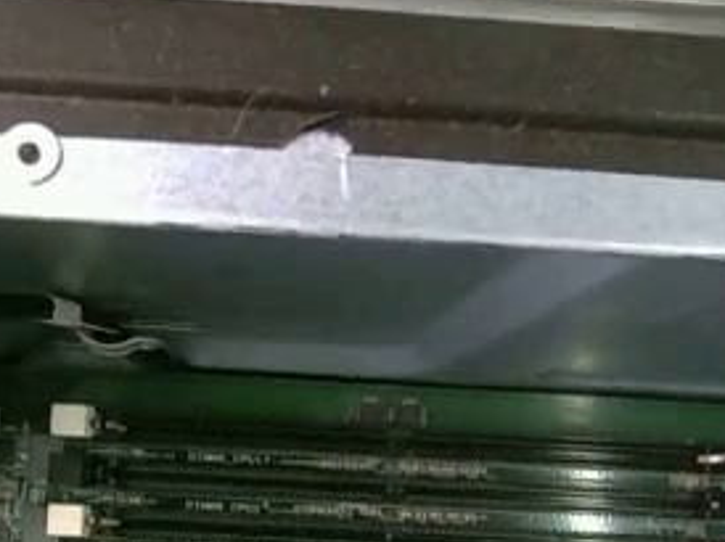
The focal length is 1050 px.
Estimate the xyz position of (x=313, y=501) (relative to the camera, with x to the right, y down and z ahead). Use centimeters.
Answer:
(-1.1, 5.0, 22.5)

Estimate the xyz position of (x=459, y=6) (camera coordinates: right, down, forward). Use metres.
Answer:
(0.024, -0.067, 0.286)

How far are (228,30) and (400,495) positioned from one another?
15.9 cm

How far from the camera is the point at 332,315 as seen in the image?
0.179m

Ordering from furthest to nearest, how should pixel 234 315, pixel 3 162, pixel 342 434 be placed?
pixel 342 434, pixel 234 315, pixel 3 162

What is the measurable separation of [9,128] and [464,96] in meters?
0.036

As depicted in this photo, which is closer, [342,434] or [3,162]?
[3,162]

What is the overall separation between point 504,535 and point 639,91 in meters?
0.158

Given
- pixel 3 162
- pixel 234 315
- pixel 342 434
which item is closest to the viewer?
pixel 3 162

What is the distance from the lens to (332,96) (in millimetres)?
86

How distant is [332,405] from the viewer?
0.231m

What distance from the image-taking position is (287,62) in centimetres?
8.6

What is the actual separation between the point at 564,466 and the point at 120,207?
17.3cm

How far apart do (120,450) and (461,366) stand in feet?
0.242

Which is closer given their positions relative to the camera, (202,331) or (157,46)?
(157,46)

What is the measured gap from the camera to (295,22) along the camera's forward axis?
0.086m

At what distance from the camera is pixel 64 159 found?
82 millimetres

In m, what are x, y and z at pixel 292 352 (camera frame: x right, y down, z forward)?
(-0.014, 0.016, 0.208)

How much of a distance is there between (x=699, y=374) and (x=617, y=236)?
0.137 m

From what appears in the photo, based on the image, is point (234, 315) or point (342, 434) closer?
point (234, 315)

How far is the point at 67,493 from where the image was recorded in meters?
0.205

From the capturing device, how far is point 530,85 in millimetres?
89

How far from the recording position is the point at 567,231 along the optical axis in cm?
8.9
